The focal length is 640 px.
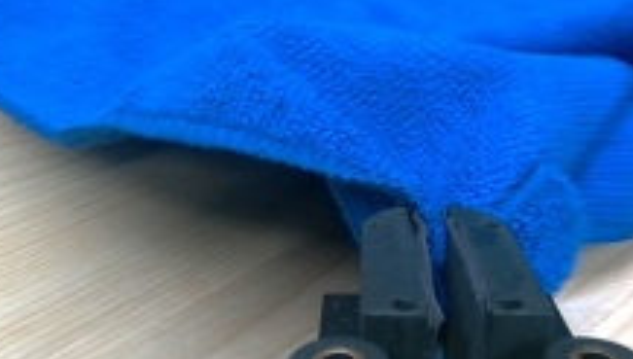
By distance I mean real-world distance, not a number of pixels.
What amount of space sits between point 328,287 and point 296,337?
0.053 feet

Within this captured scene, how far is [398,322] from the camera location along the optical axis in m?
0.07

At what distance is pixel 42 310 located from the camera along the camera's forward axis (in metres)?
0.16

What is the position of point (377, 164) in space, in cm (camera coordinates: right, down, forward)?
(1.2, -0.3, 12.5)

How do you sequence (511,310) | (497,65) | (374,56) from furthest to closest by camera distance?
(497,65) → (374,56) → (511,310)

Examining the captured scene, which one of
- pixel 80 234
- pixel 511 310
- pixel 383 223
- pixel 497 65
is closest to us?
pixel 511 310

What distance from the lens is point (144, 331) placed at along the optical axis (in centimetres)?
15.9

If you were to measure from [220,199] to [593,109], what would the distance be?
0.11 m

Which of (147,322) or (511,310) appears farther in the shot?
(147,322)

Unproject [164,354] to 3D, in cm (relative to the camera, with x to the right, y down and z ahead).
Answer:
(-3.7, 4.3, 15.5)

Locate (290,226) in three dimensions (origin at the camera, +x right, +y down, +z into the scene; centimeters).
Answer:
(-0.7, 1.3, 17.9)

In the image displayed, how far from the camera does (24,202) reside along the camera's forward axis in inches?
7.35

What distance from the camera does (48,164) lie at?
0.643 ft

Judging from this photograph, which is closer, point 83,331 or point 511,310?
point 511,310

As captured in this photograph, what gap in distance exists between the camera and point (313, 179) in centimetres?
19.0

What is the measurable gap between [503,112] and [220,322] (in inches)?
3.42

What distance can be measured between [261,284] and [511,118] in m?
0.08

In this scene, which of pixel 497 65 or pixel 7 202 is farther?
pixel 7 202

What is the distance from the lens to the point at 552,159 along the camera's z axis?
0.15m

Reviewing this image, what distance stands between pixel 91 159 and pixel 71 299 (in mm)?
48

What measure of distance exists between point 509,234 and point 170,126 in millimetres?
77

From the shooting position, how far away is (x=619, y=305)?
0.16 meters

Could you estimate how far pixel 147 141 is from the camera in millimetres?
202
